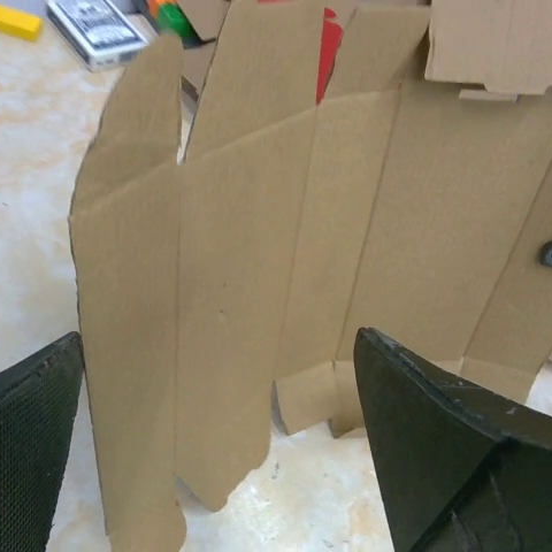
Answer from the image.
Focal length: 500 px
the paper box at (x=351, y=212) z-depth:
26.6 cm
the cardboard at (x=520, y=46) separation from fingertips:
18.6 cm
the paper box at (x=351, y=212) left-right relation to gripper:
Right
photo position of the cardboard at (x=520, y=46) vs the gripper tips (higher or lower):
Higher
